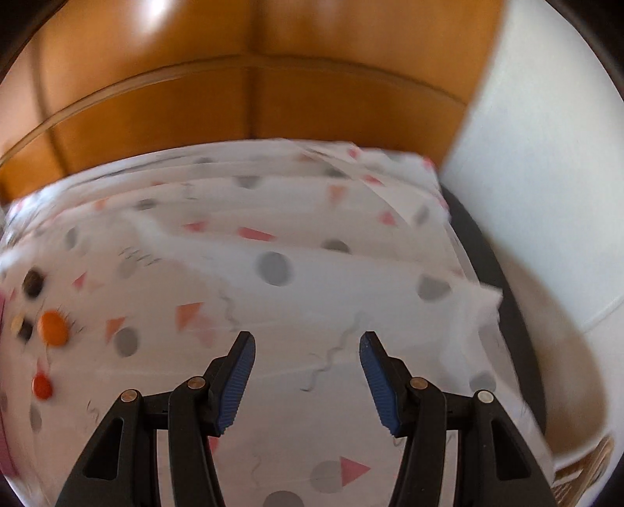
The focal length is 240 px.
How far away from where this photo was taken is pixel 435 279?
18.2 cm

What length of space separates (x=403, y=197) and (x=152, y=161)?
0.381 meters

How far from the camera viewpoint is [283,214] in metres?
0.269

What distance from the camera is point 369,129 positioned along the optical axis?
34.5cm

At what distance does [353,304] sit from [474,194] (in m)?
0.373

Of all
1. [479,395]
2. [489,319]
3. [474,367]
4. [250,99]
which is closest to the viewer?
[479,395]

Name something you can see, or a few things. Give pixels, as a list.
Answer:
- pink strip [3,441]
- orange fruit [55,328]

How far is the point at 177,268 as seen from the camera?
224 mm

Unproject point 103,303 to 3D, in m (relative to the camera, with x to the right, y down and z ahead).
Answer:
(-0.217, 0.034, 0.187)

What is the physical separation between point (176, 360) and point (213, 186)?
0.190m

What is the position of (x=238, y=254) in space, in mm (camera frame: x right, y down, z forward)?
(-61, -15, 207)

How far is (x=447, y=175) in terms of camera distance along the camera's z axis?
427mm

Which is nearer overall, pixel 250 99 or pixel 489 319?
pixel 489 319

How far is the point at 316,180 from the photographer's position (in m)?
0.273

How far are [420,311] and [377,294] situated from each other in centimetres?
4.2

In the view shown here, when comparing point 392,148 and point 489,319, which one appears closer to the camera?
point 489,319

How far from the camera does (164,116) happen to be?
0.847ft

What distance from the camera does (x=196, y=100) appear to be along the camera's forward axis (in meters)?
0.255
